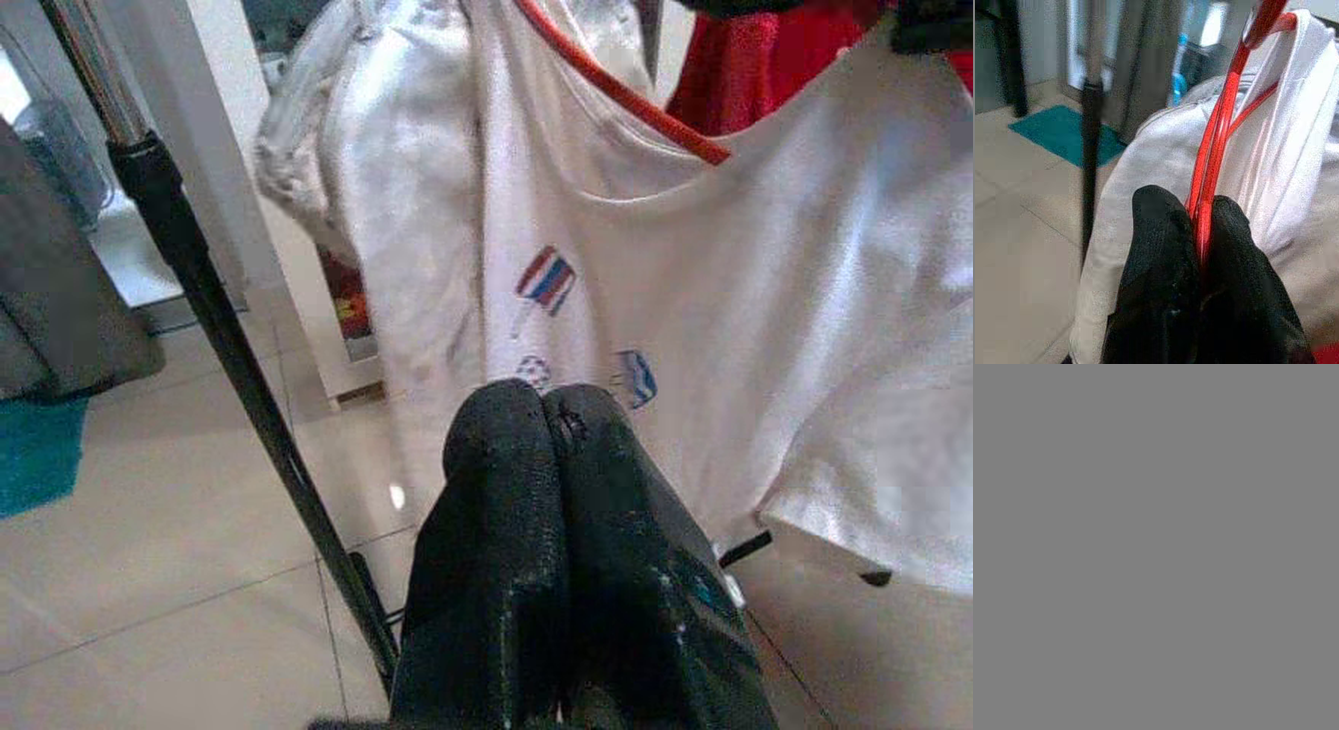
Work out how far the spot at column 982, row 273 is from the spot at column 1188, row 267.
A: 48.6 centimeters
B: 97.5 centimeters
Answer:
B
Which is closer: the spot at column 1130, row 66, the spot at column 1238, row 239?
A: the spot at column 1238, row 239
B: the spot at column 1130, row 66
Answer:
A
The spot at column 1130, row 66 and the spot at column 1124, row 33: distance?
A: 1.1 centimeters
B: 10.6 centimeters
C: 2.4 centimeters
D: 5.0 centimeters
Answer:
B
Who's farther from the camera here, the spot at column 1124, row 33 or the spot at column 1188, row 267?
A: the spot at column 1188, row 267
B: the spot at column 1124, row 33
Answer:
B
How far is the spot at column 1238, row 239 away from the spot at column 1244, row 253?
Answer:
0.4 centimeters
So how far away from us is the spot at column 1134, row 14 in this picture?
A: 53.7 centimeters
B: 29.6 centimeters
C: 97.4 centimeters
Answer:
C
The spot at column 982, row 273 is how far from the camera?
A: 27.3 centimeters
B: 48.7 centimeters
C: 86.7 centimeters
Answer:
C
